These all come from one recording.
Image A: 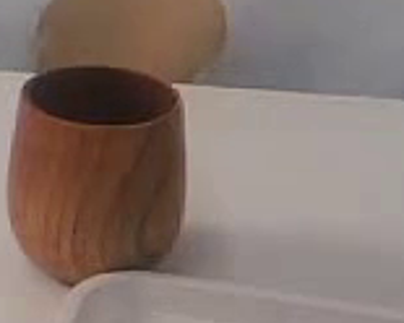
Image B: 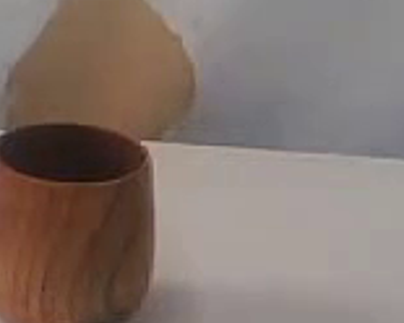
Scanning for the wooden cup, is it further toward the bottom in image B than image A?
Yes
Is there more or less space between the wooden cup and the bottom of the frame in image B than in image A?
Less
